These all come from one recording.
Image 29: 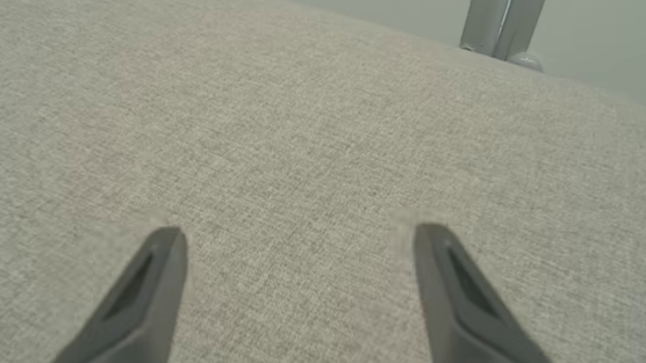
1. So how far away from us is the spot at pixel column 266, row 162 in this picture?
About 21.3 cm.
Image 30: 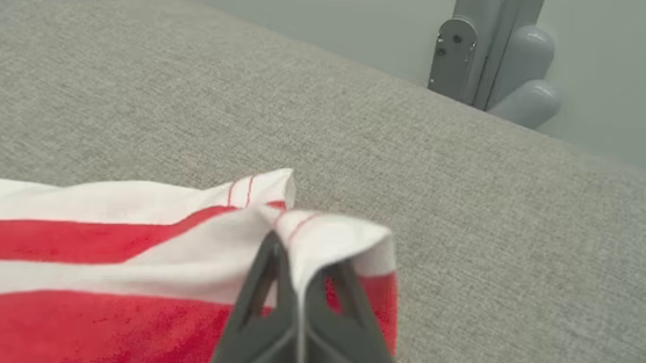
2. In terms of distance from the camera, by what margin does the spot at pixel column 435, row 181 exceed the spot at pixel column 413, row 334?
Just about 3.5 cm.
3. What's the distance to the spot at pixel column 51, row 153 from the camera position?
17.7 cm, roughly.
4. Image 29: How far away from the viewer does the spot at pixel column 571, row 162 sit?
Around 23.4 cm.
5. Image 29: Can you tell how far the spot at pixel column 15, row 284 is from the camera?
It's 15.9 cm away.
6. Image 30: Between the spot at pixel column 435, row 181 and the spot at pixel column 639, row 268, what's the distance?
Roughly 5.9 cm in a straight line.
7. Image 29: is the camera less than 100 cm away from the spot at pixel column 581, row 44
yes
